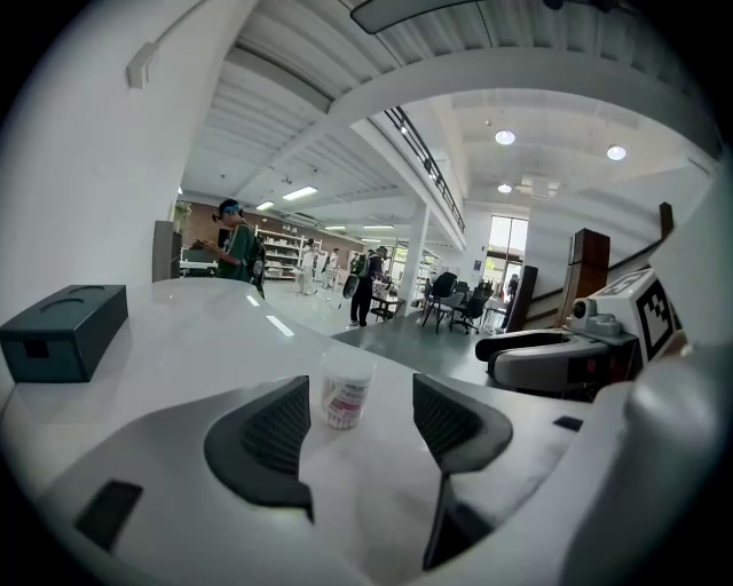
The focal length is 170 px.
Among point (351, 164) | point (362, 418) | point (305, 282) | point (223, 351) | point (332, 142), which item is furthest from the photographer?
point (305, 282)

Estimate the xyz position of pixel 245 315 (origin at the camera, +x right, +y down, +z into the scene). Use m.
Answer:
(-0.316, 0.060, 0.404)

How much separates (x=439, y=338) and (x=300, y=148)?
363.7cm

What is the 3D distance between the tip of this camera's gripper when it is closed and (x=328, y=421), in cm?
11.1

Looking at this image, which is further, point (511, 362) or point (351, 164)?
point (351, 164)

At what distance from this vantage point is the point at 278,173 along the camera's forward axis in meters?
2.955

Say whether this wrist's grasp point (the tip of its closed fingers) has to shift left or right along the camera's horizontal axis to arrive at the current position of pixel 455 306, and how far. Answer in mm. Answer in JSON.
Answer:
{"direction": "right", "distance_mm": 1639}

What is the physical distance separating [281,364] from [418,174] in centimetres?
333.2

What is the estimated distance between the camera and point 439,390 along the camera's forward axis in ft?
0.211

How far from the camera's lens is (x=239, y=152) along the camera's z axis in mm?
2096

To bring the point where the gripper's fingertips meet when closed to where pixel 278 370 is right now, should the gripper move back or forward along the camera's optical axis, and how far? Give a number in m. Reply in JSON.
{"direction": "forward", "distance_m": 0.127}

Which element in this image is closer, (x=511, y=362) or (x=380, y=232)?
(x=511, y=362)

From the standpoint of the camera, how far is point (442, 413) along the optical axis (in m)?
0.060

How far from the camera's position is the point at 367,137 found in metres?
1.628

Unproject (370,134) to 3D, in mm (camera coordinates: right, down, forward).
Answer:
(66, -1902, 1642)

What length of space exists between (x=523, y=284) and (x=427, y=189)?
8.267 feet

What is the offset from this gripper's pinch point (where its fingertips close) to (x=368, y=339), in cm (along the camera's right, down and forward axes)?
(3.8, 61.6, 231.5)

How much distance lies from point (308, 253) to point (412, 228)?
2.903 meters

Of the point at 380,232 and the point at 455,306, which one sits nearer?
the point at 455,306

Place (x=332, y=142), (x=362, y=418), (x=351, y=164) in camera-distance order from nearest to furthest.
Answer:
(x=362, y=418) → (x=332, y=142) → (x=351, y=164)

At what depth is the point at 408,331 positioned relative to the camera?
2896mm

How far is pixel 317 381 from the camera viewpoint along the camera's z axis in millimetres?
236

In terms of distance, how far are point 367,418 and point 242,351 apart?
0.756 ft

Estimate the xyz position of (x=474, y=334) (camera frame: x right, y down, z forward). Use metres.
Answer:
(2.191, 0.841, 3.069)

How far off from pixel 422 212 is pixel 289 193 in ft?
9.532

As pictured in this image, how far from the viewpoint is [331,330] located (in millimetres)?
2769

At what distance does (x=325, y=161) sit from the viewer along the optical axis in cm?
256.0
